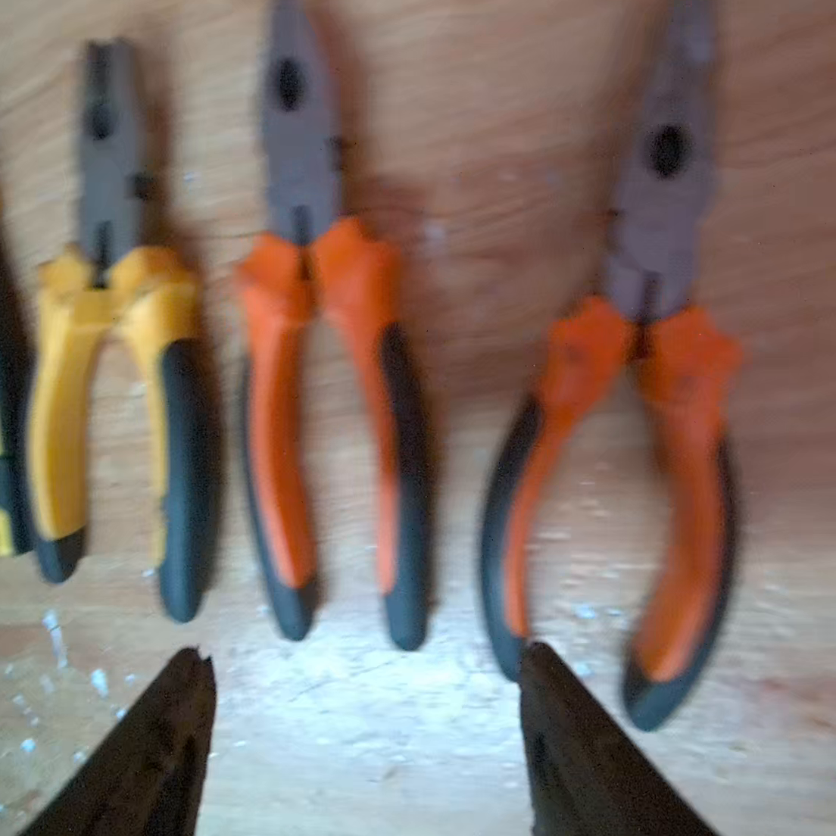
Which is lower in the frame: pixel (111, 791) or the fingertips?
Pixel (111, 791).
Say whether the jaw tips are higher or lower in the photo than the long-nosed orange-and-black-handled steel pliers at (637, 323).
Lower.
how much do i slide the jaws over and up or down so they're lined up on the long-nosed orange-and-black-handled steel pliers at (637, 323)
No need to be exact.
6 cm right / 5 cm up.
